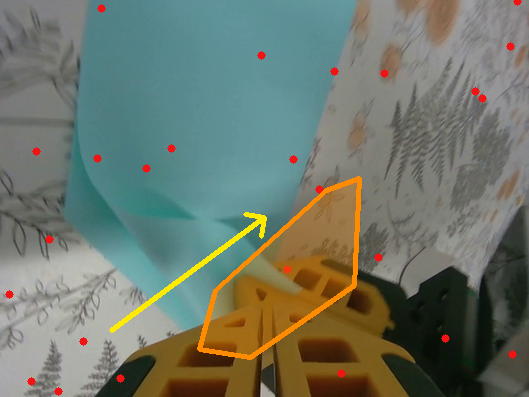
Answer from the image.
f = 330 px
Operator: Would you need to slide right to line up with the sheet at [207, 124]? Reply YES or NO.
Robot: NO
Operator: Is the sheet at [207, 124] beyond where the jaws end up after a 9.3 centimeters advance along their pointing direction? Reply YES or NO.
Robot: NO
